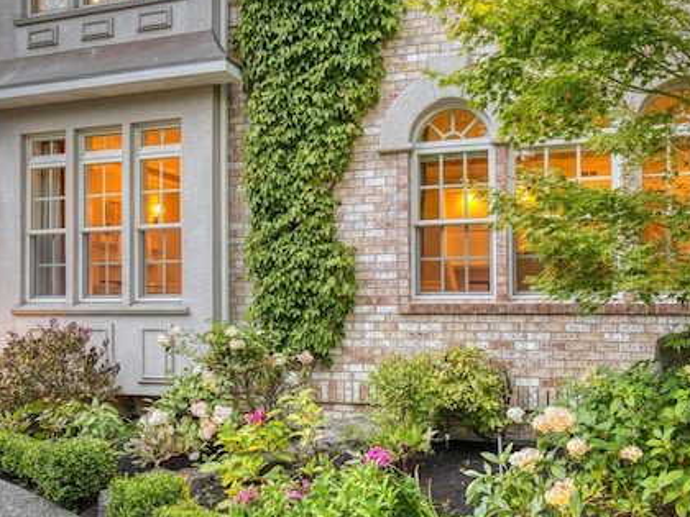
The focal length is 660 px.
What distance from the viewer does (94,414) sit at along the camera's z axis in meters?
6.16

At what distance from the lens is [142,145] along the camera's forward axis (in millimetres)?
8386

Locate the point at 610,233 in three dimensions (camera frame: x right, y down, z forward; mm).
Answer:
(1545, -142, 3840)

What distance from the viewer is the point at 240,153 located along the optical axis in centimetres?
791

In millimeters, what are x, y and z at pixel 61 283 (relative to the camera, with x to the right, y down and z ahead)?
(-3762, 331, 8857)

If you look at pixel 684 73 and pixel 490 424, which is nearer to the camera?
pixel 684 73

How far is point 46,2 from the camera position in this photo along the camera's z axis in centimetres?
881

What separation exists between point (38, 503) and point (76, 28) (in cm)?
595

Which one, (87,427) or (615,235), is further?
(87,427)

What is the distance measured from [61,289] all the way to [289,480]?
5.64 metres

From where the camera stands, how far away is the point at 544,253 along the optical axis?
3965mm

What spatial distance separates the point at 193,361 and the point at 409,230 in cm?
276

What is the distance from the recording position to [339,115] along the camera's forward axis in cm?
744

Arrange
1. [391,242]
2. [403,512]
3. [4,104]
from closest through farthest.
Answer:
[403,512], [391,242], [4,104]

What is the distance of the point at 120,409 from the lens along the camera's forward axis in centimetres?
811

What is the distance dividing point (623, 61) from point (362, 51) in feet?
13.3

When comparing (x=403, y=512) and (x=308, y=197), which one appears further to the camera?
(x=308, y=197)

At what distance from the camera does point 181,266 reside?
8015 millimetres

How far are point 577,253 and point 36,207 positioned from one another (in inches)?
294

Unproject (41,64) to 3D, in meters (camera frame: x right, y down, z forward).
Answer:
(-3.81, -2.43, 8.47)

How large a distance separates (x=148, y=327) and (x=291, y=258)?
2.03 meters

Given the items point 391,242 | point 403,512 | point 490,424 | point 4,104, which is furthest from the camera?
point 4,104

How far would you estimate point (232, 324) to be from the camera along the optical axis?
781 cm
